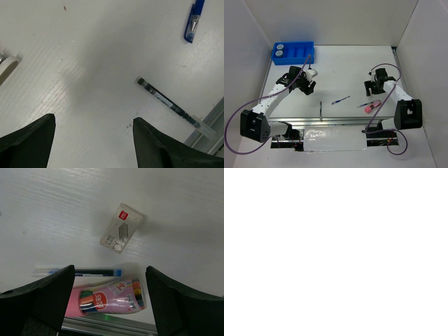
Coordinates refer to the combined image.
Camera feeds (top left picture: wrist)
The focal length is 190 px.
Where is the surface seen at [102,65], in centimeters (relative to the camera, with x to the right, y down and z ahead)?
(-1.3, -2.5, 26.1)

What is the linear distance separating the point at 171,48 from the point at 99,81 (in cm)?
10.9

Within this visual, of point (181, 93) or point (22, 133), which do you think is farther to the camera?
point (181, 93)

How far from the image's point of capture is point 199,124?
0.280 meters

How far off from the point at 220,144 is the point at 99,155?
0.188 metres

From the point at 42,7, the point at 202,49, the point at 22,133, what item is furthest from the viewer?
the point at 202,49

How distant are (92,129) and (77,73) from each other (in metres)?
0.082

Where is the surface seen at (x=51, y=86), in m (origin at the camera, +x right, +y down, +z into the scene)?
(-0.082, 0.003, 0.255)

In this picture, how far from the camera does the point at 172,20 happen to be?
0.267 m

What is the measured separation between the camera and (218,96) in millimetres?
285

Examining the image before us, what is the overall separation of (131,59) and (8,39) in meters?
0.163

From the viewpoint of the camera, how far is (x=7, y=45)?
9.60 inches

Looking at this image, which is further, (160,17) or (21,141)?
(160,17)

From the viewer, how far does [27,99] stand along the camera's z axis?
0.253 m

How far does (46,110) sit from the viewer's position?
257 millimetres

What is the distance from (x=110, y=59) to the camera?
26.1 cm

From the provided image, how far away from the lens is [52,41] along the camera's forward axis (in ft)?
0.821
